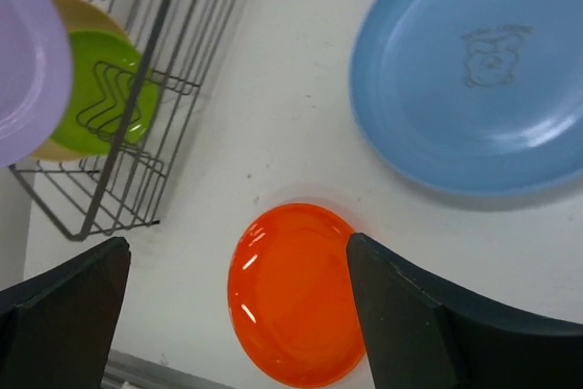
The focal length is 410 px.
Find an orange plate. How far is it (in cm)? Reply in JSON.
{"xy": [294, 291], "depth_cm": 35.8}
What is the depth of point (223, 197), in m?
0.437
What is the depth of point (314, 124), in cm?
37.5
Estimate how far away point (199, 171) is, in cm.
46.7
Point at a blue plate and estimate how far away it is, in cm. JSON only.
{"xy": [479, 72], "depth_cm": 28.7}
